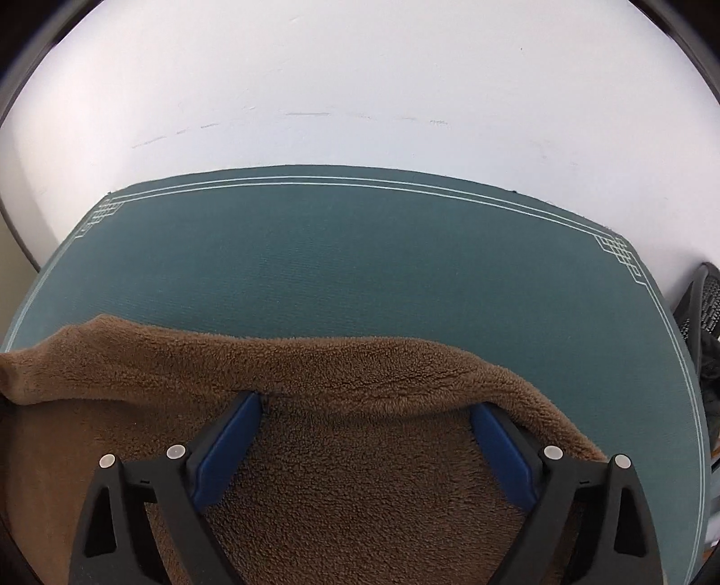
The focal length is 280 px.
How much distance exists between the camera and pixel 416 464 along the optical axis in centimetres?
11.1

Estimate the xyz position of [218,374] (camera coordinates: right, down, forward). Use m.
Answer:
(-0.066, 0.028, 0.114)

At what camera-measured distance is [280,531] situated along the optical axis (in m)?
0.092

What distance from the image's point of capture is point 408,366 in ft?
0.394

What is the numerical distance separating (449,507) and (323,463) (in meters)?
0.061

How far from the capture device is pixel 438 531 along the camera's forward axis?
93 mm

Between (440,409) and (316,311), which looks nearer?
(440,409)

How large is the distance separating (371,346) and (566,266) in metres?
0.259

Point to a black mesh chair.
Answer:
(707, 324)

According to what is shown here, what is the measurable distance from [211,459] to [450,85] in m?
0.367

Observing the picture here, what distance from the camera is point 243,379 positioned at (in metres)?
0.114

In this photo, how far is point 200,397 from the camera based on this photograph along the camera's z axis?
0.116m

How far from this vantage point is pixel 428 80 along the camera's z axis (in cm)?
22.4

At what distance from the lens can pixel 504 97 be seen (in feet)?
0.722

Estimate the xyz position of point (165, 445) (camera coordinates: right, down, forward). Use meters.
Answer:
(-0.106, 0.071, 0.110)

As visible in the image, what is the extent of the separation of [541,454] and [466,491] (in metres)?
0.048

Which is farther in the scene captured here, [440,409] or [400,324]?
[400,324]
